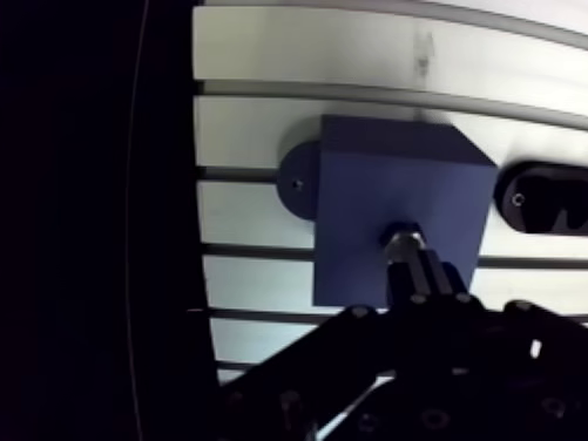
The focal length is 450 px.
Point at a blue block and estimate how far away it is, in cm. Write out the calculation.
Location: (404, 171)
Opposite edges: (317, 210), (485, 220)
Size in pixels = sqrt((485 - 317)^2 + (220 - 210)^2) = 168 px
Physical size: about 7.3 cm
Depth = focal length * physical size / size in pixels = 450 * 7.3 / 168 = 19.6 cm
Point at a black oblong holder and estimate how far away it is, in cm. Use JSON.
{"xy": [558, 199], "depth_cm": 23.3}
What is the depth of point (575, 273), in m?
0.292
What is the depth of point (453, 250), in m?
0.196
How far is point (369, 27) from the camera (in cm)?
21.8
